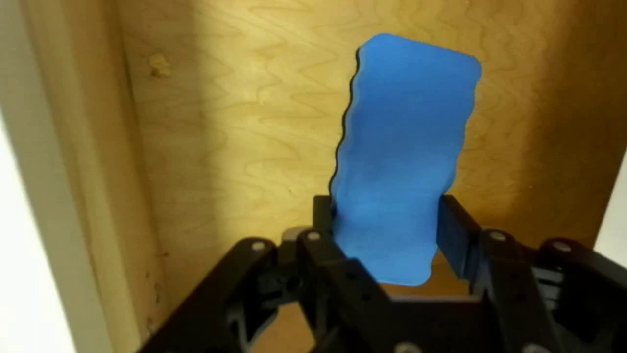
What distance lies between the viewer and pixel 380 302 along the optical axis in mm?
86

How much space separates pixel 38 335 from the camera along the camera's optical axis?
13.1 cm

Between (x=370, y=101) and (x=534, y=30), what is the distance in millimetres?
219

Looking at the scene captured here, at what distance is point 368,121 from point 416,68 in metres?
0.030

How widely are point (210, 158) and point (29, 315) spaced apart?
14.0 cm

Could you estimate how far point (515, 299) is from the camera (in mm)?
86

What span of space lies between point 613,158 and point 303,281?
39.3 centimetres

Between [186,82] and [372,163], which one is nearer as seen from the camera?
[372,163]

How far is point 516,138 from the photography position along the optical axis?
0.318m

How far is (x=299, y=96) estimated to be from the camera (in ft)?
0.822

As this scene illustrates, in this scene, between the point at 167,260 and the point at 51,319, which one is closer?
the point at 51,319

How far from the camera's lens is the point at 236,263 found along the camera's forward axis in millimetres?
108

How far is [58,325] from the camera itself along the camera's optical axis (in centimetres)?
13.0

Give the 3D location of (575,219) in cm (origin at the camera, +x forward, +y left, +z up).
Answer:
(37.9, -27.4, -4.4)

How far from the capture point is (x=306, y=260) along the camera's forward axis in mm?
113

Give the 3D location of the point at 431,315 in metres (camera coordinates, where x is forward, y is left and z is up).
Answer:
(0.090, -0.029, -0.035)

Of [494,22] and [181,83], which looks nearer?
[181,83]

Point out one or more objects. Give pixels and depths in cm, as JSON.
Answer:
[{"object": "top drawer", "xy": [259, 162], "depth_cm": 26.0}, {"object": "blue sponge", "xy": [399, 157], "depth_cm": 15.6}]
